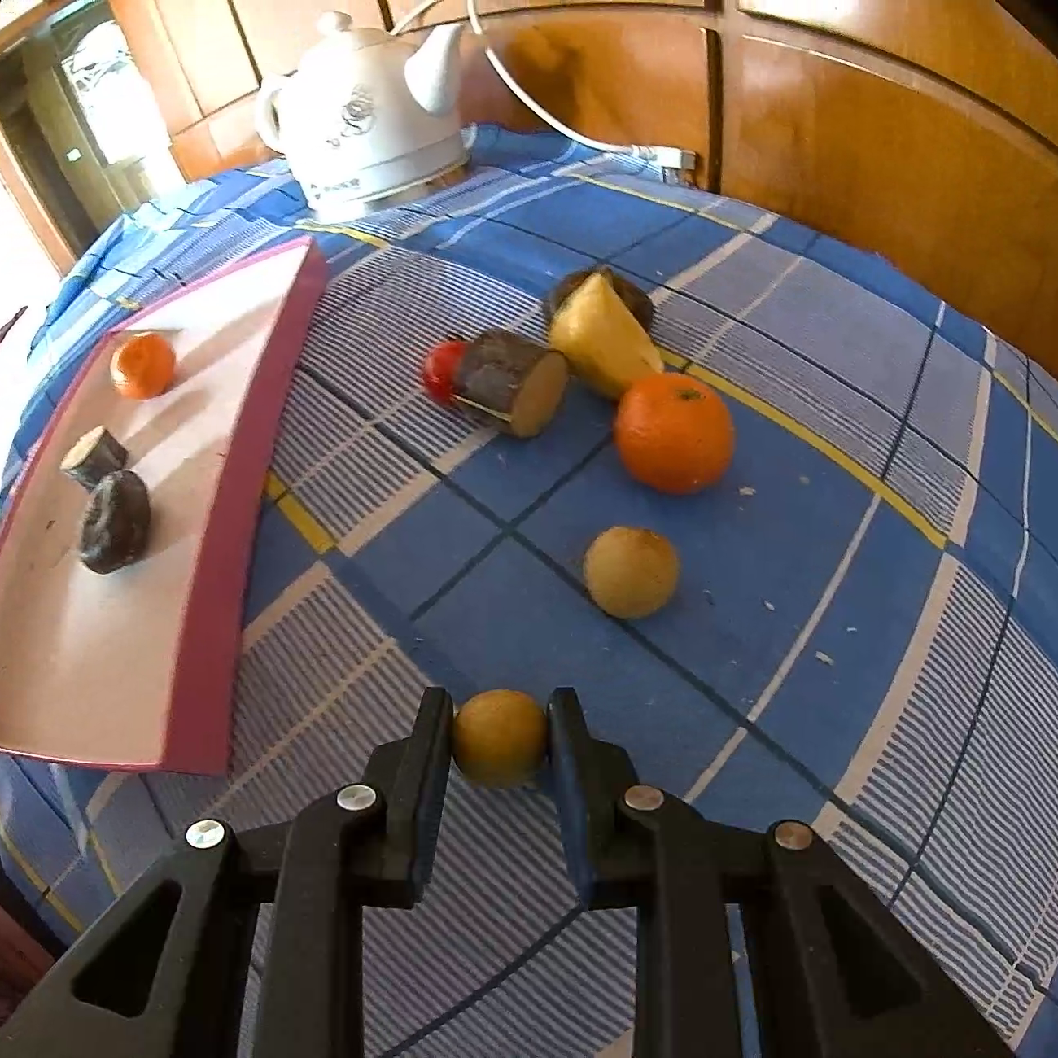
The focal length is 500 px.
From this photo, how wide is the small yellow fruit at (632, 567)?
~2.6 cm
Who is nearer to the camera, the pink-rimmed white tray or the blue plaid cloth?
The blue plaid cloth
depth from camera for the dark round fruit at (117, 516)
~15.7 cm
